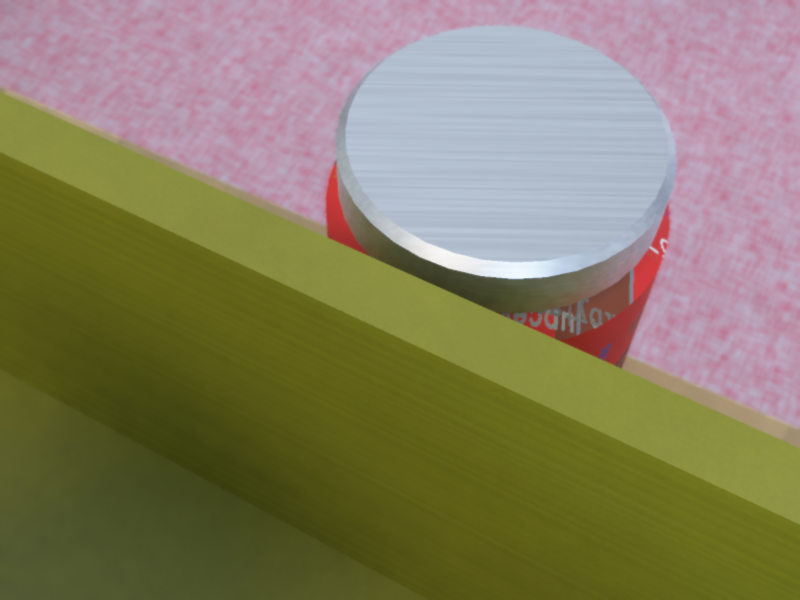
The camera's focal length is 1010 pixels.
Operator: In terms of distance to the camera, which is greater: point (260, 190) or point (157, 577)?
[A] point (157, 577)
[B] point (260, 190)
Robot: [B]
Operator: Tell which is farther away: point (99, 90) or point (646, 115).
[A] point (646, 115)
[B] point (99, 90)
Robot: [B]
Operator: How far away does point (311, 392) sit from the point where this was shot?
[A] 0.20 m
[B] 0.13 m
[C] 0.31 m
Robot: [A]
